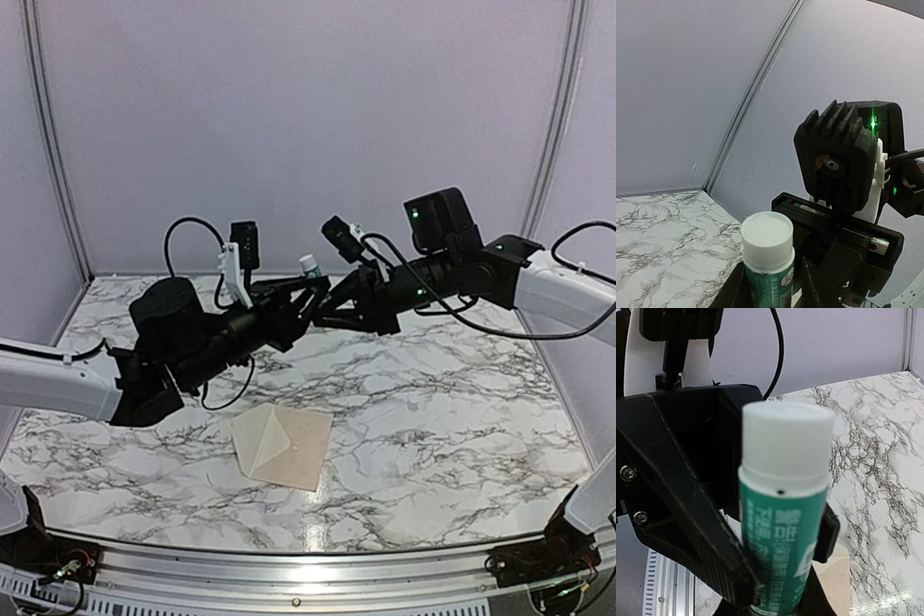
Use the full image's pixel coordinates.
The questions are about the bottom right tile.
The distance between the lens and the spot at [620, 457] is 2.9 inches.
Seen from the camera, the green glue stick located at [785, 500] lies at a depth of 1.7 inches.
Measured from the camera, the spot at [821, 329] is 22.8 inches away.
The estimated distance from the spot at [620, 457] to the green glue stick located at [785, 500] is 2.8 inches.
The spot at [699, 321] is at a depth of 2.9 inches.
The range from the camera to the spot at [775, 339] is 23.3 inches.
Judging by eye, the spot at [685, 519] is 2.0 inches from the camera.
